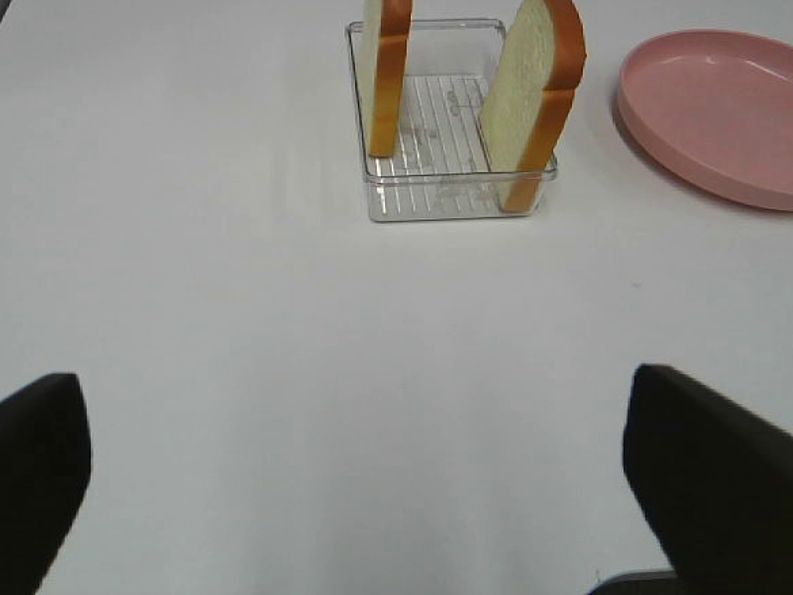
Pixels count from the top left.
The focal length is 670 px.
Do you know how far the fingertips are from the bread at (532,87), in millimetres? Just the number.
361
